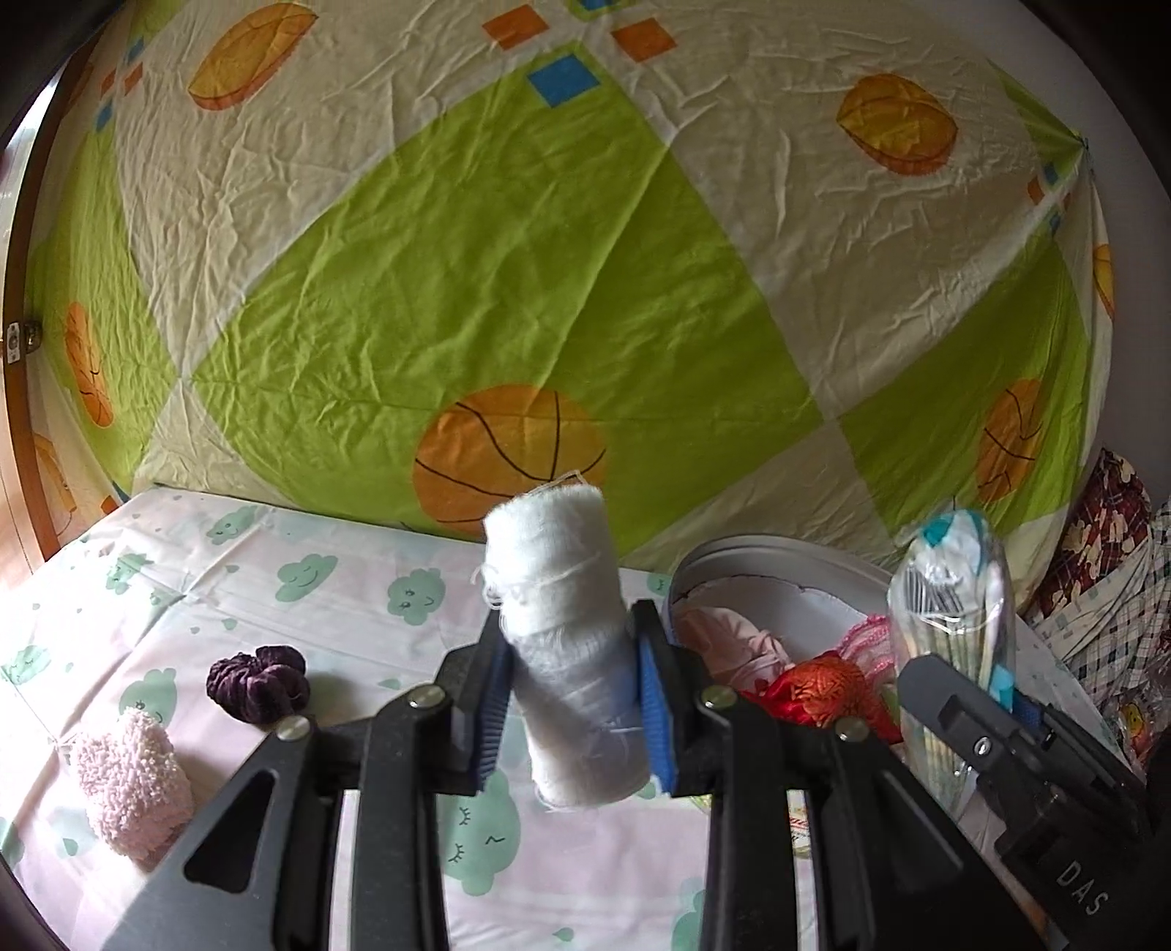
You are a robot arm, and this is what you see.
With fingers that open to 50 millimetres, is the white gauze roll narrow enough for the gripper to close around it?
yes
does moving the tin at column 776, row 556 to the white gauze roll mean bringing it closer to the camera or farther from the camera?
closer
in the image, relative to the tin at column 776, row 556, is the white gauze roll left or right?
left
